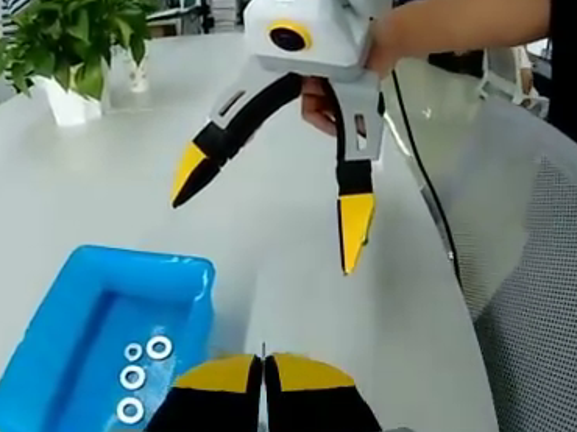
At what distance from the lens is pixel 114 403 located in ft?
0.586

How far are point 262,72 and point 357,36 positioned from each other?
0.075 m

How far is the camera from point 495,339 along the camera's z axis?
242 millimetres

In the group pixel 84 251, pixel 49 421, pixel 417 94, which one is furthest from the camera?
pixel 417 94

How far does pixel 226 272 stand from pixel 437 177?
29.4 cm

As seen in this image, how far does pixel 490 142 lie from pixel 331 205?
0.204m

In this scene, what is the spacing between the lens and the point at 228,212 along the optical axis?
35.4 cm

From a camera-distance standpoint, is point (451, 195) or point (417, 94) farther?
point (417, 94)

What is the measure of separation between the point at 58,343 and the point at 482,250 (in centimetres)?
39.8

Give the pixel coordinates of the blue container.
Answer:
(50, 367)

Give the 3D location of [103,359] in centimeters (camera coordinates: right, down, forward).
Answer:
(-13.7, 11.1, 20.4)

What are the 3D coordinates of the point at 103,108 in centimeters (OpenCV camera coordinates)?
(-38.7, -22.7, 58.9)

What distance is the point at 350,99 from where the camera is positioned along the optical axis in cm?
20.8

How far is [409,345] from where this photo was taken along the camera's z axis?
0.767 feet

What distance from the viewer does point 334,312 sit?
259mm

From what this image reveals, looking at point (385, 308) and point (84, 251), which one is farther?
point (385, 308)

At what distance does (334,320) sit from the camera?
253 millimetres

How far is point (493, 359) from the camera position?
23.2cm
